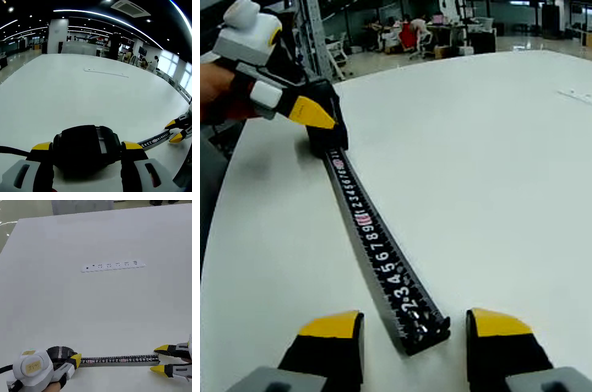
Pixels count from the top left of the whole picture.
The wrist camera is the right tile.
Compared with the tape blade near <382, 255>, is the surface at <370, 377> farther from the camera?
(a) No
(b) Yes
a
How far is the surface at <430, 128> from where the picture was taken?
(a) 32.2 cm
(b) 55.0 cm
a
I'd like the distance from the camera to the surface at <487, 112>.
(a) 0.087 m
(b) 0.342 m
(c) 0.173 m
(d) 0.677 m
b
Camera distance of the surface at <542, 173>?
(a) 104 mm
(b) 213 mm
b
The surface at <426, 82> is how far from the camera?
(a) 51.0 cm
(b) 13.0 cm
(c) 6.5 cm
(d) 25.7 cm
a
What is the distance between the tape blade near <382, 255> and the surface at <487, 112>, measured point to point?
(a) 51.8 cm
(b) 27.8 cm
b
